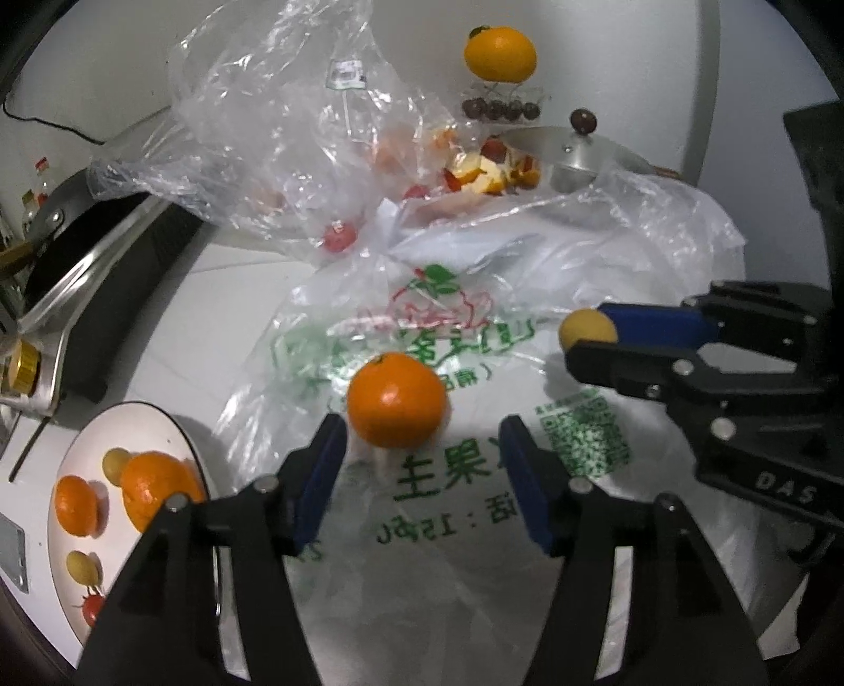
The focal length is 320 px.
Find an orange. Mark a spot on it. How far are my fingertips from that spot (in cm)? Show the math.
Where the fingertips would meet: pixel (419, 425), depth ≈ 13.1 cm
Orange: pixel (396, 400), depth ≈ 12.8 cm
Ahead = object depth − fingertip depth = 12.8 − 13.1 = -0.3 cm
Right of the fingertips ≈ -0.9 cm
Down from the fingertips ≈ -1.1 cm
Straight-line distance = √(ahead² + right² + down²) = √((-0.3)² + (-0.9)² + (-1.1)²) = 1.5 cm
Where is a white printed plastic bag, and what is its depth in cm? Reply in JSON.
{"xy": [475, 501], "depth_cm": 13.1}
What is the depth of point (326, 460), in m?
0.096
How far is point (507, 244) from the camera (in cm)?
16.6
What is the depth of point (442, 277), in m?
0.172
